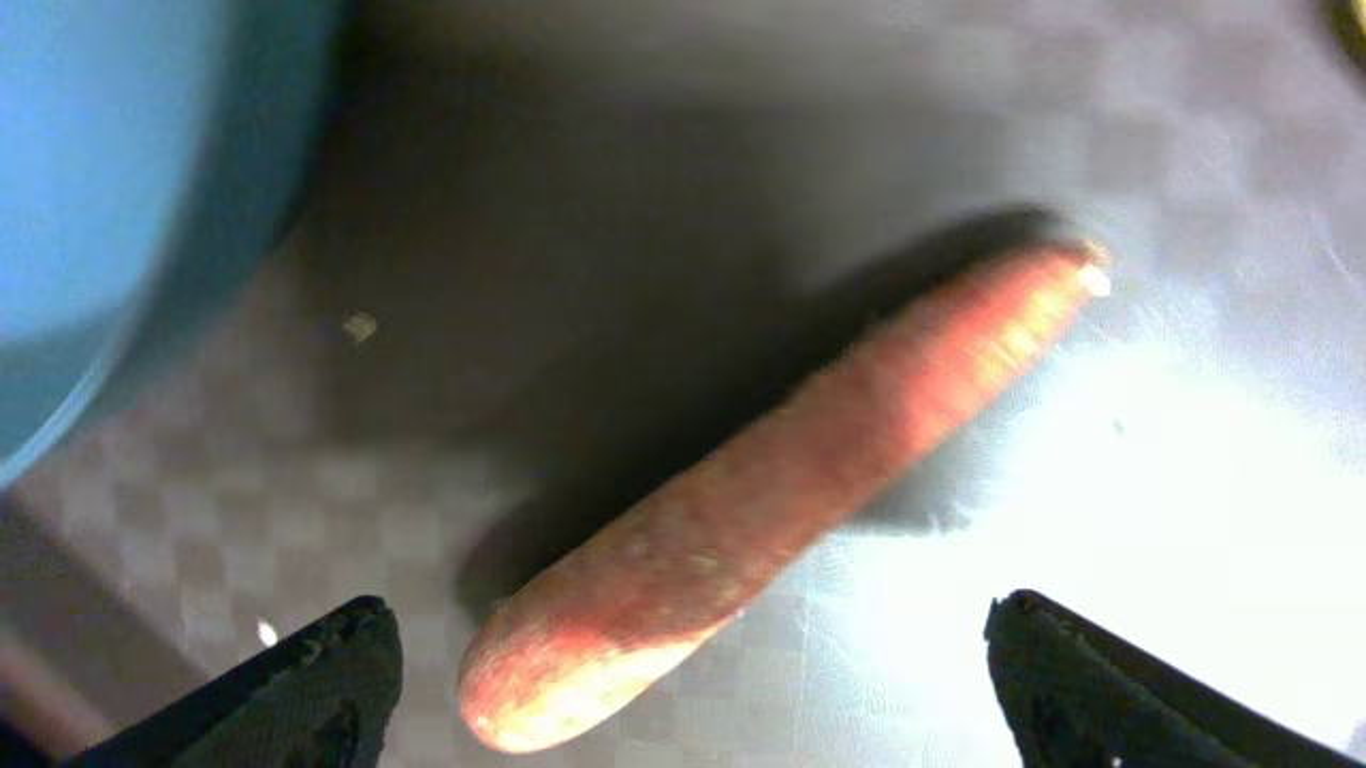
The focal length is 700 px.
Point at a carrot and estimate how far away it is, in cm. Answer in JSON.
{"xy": [628, 604], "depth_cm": 11.0}
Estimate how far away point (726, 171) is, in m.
0.12
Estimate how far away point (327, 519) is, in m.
0.14
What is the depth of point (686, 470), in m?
0.13
